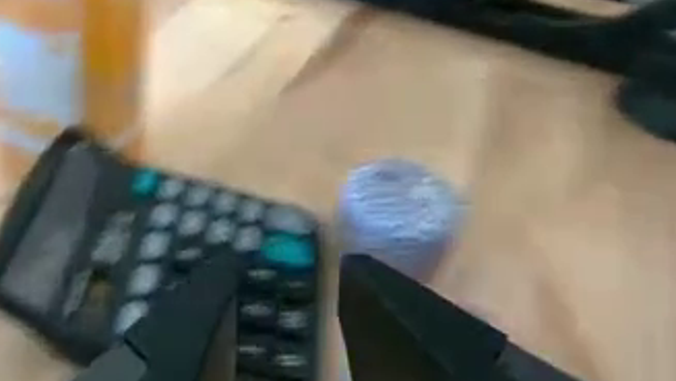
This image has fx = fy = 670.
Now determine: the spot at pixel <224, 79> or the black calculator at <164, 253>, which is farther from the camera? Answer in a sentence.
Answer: My answer is the spot at pixel <224, 79>.
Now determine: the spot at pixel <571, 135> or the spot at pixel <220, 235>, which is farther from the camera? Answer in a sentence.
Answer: My answer is the spot at pixel <571, 135>.
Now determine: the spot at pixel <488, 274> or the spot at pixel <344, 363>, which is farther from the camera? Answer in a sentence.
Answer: My answer is the spot at pixel <488, 274>.
